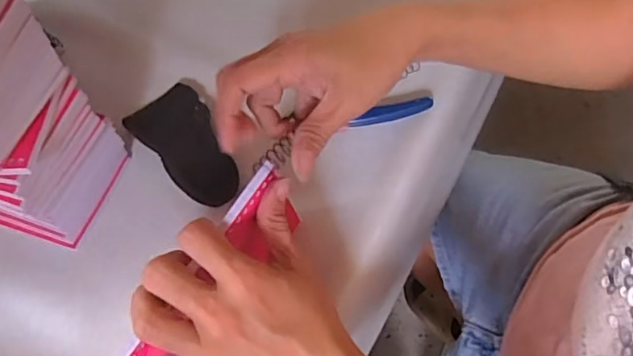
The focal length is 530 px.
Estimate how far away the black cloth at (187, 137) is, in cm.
42.4
